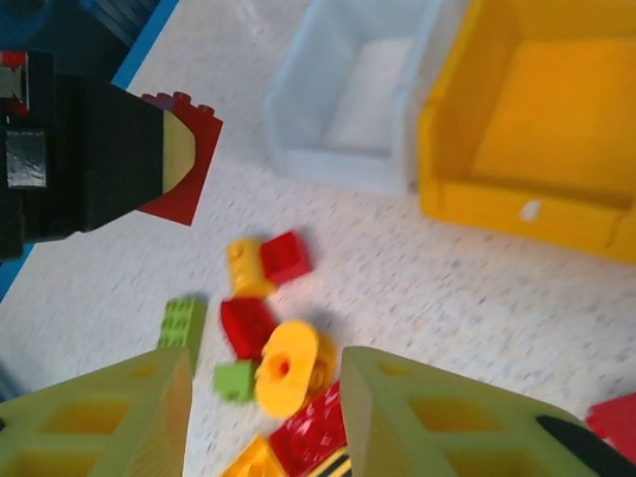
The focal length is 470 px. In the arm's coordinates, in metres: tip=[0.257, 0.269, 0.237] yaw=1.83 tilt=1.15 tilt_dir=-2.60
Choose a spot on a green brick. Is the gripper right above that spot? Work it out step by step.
Green brick: at (234, 379)
Where the gripper would land: (487, 460)
Offset right in the image ~ -0.145 m
Offset up in the image ~ 0.056 m
Image right, in the arm's axes = (cos(yaw), sin(yaw)) = (cos(1.83), sin(1.83)) = (-0.256, 0.967)
Image up, in the arm's axes = (-sin(yaw), cos(yaw)) = (-0.967, -0.256)
Move = offset right * image right + offset up * image up = -0.145 * (-0.256, 0.967) + 0.056 * (-0.967, -0.256) = (-0.017, -0.155) m
New position = tip + move = (0.257, 0.269) + (-0.017, -0.155) = (0.240, 0.114) m
Length of the move = sqrt((-0.017)**2 + (-0.155)**2) = 0.156 m
Lined up (within 0.02 m)? 0.156 >= 0.02, so no
